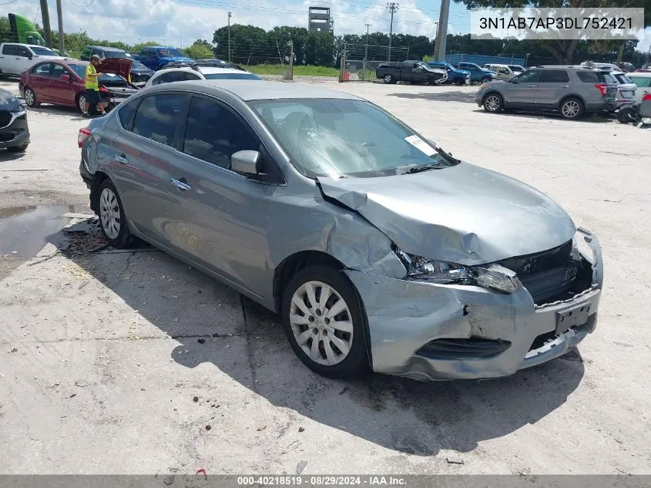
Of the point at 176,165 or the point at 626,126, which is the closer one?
the point at 176,165

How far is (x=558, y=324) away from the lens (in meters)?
3.28

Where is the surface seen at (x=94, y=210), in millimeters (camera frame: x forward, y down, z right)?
(5941, -359, -2446)

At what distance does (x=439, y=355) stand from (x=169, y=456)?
5.02ft

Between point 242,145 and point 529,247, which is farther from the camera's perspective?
point 242,145

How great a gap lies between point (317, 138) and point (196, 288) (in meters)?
1.78

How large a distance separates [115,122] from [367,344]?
3662 millimetres

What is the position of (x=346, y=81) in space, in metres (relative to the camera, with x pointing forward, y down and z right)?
(42.06, -12.18, 1.56)

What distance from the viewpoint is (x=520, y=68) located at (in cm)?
4241

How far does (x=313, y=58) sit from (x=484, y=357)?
239ft

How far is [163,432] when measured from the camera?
3080mm

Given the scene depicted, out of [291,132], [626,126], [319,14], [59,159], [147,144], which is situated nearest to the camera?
[291,132]

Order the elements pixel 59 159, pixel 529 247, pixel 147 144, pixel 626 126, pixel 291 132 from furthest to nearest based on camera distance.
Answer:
pixel 626 126, pixel 59 159, pixel 147 144, pixel 291 132, pixel 529 247

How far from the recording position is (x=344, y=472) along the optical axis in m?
2.82

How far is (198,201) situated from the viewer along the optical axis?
14.1 feet

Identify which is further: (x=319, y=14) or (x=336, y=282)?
(x=319, y=14)

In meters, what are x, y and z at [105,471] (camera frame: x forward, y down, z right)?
(2.78, 1.12, -1.09)

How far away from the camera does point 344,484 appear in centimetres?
275

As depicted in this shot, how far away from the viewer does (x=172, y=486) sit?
2705 millimetres

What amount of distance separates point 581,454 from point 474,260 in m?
1.18

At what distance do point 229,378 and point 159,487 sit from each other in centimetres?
98

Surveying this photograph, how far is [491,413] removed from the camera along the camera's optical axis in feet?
11.0

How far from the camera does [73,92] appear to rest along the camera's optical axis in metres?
16.0
